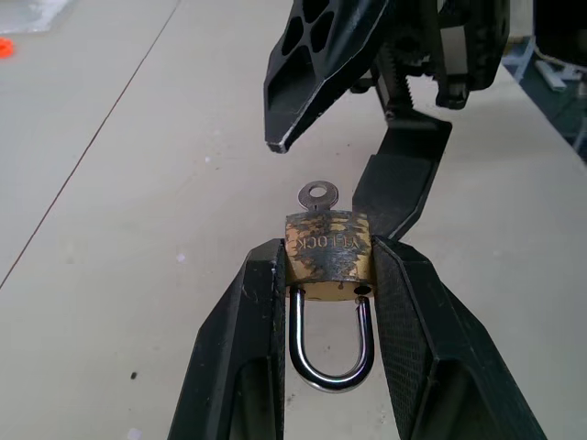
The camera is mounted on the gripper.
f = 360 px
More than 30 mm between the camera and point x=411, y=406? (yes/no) Yes
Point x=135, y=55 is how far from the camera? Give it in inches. Roughly 14.8 in from the viewpoint.
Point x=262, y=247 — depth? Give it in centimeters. About 9.3 cm.
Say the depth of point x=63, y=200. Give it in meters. Close to 0.239 m.
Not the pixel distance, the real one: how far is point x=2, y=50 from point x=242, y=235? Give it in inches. About 14.4 in.
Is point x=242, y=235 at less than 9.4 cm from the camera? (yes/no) No
